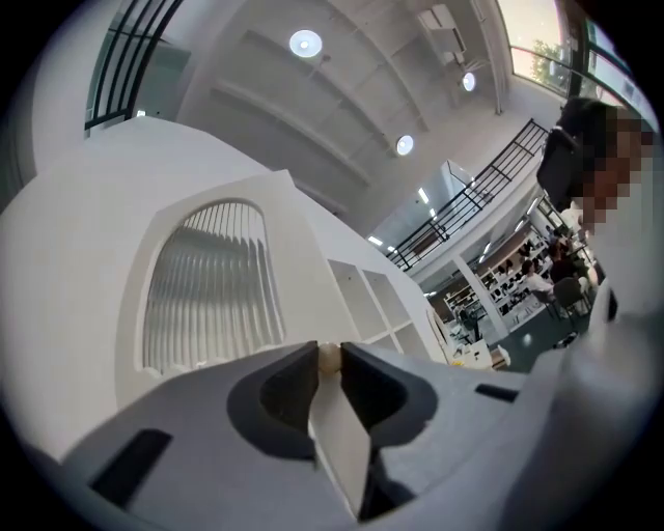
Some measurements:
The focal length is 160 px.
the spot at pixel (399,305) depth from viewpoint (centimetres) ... 80.1
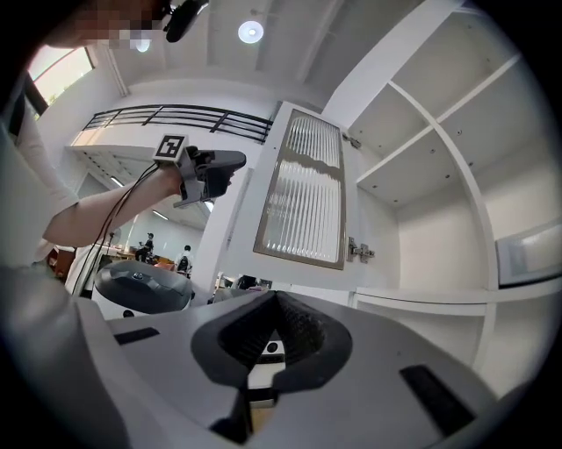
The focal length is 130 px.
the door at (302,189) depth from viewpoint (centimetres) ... 31.9
